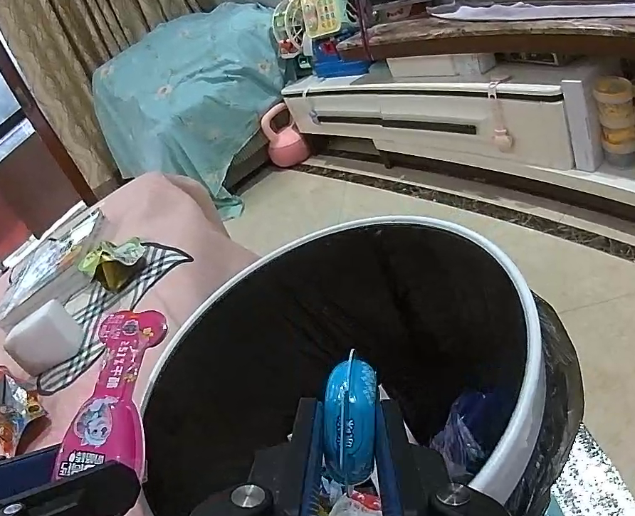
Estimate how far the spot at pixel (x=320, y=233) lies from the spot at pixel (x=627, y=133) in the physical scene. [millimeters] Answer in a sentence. The real-world distance between the spot at pixel (x=627, y=133) and the spot at pixel (x=320, y=233) is approximately 828 mm.
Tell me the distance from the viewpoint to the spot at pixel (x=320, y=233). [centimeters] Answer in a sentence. Looking through the camera, the spot at pixel (x=320, y=233) is about 26.6 cm away.
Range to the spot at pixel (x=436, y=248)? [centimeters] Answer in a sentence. The z-distance from the camera to the spot at pixel (x=436, y=248) is 22.7 cm.
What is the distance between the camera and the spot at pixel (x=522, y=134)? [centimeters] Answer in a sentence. Along the camera's viewing axis, the spot at pixel (x=522, y=134) is 90.8 cm out.
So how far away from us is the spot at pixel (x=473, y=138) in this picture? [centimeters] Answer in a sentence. In this image, the depth of the spot at pixel (x=473, y=138) is roughly 103.8 cm.
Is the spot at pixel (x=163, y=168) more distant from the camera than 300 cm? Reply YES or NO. NO.
